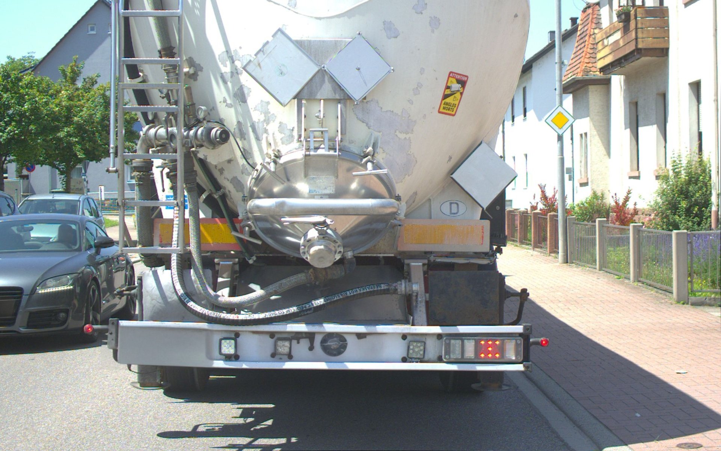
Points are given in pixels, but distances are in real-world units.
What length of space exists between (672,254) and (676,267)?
39cm

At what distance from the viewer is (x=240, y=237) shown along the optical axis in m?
7.57

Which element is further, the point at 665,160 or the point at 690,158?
the point at 665,160

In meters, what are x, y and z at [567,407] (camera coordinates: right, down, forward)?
(1.50, 1.32, 9.18)

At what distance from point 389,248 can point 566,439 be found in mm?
1671

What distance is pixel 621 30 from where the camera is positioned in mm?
30703

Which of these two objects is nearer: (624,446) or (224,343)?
(224,343)

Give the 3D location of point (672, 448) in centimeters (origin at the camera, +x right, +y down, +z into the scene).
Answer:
(187, 134, 766)

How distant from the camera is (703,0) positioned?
25772 millimetres

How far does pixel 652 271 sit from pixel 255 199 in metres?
12.3

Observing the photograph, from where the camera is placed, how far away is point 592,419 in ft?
28.6

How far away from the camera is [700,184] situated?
2458 centimetres

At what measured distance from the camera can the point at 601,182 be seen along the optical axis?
34675 millimetres

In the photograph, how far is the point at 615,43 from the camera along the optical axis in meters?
31.2

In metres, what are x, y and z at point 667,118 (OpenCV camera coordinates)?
(7.02, -2.32, 29.21)

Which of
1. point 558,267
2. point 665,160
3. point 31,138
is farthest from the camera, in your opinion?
point 31,138

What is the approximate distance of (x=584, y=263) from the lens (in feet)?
77.9

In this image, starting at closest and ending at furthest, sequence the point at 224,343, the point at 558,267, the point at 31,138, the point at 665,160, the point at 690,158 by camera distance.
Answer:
the point at 224,343, the point at 558,267, the point at 690,158, the point at 665,160, the point at 31,138

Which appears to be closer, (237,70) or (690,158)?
(237,70)

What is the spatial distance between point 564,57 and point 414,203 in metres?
42.8

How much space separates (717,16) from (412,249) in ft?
62.0

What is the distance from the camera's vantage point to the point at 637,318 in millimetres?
14922

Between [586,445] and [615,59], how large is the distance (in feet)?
80.5
